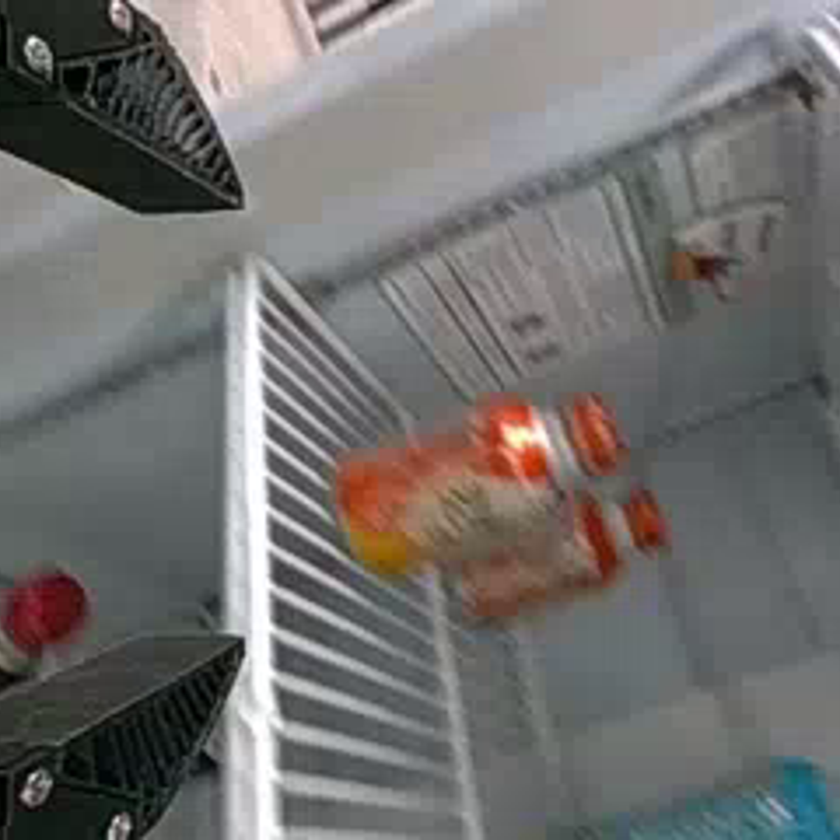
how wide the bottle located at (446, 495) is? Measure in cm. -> Roughly 5.7 cm
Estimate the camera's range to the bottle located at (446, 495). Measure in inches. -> Roughly 13.2 in
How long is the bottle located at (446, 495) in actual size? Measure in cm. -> Roughly 12.9 cm
